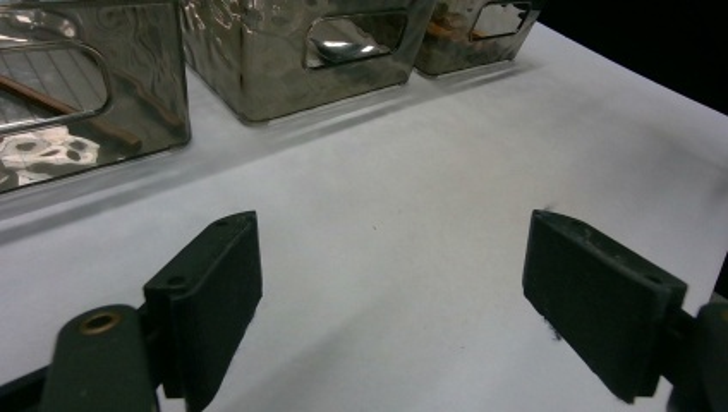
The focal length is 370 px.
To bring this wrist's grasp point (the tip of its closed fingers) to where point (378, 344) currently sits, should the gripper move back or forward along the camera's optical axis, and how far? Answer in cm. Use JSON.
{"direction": "forward", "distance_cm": 3.5}

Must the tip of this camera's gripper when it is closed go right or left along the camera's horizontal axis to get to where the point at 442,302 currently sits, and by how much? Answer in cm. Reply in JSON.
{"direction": "right", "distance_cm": 2.6}

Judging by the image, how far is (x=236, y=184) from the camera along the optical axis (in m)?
0.189

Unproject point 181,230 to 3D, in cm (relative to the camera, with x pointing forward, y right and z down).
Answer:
(16.4, -8.1, 1.1)

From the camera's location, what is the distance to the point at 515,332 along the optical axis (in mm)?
167

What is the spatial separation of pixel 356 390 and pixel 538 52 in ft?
1.448

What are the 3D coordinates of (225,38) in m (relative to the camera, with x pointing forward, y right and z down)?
(0.197, -0.074, -0.089)

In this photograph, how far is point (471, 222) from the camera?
0.210m

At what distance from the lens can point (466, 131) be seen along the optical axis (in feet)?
0.911

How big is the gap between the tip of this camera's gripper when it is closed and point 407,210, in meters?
0.094

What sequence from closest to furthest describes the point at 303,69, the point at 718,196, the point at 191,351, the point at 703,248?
the point at 191,351, the point at 303,69, the point at 703,248, the point at 718,196

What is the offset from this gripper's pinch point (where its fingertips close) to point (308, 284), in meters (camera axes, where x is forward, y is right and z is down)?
(0.047, -0.034, 0.026)

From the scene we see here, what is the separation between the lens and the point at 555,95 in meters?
0.363

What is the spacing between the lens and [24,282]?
0.134m

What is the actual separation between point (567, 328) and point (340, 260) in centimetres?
10.6

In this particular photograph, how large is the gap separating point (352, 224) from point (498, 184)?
0.357 ft

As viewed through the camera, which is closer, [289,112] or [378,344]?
[378,344]

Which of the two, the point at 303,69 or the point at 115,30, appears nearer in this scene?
the point at 115,30

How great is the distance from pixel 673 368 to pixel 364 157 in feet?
0.601

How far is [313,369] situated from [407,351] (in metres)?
0.039

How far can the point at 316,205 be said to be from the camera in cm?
19.2

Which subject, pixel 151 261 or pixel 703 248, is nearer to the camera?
pixel 151 261

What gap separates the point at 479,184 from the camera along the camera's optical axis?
23.6 cm

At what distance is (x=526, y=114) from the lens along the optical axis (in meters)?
0.320

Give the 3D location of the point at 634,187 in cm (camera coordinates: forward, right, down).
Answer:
(27.8, 20.4, -1.4)

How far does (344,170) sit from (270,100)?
0.195ft

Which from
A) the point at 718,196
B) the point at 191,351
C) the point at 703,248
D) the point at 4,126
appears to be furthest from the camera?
the point at 718,196
